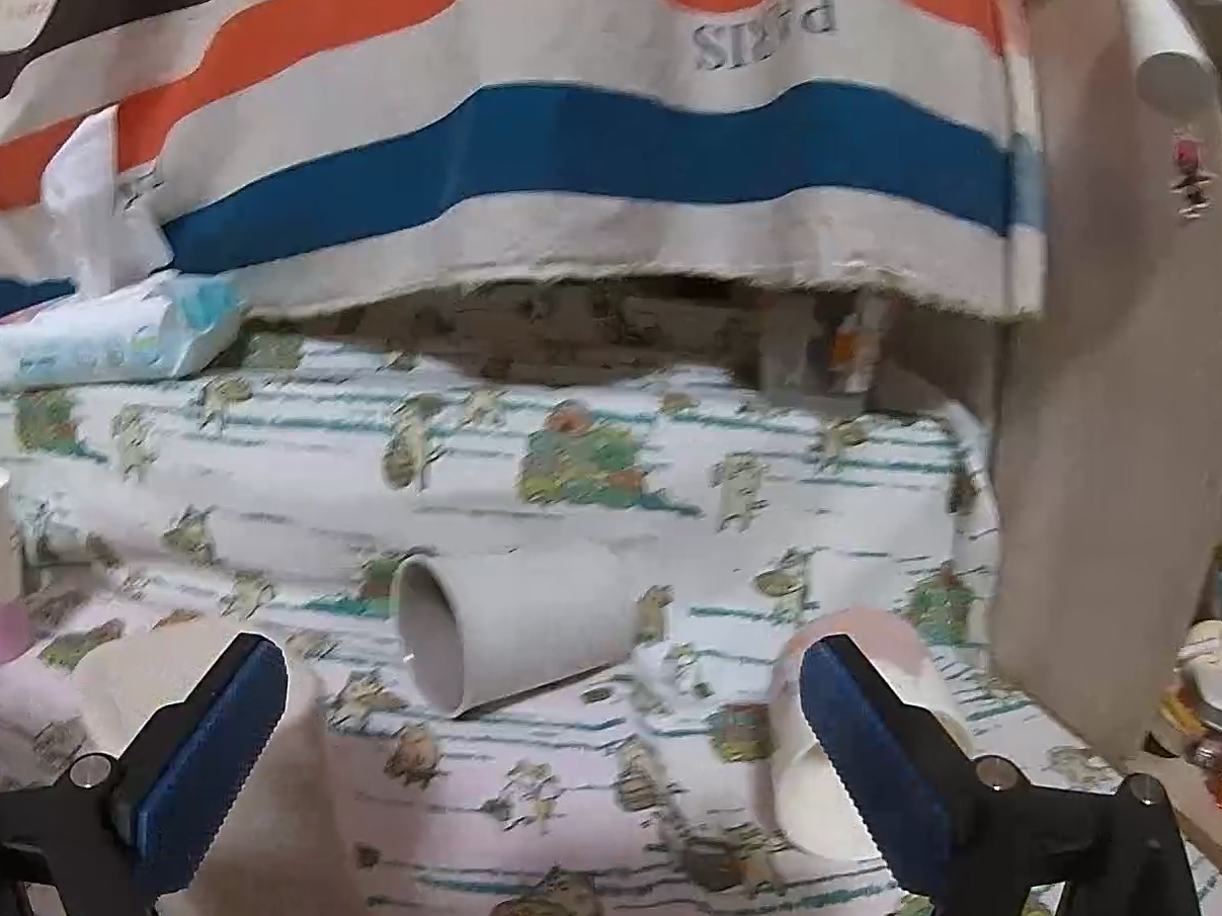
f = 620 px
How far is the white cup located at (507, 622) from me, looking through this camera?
27.5 cm
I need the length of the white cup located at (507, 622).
12.7 cm
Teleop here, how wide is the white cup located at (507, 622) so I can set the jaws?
6.9 cm
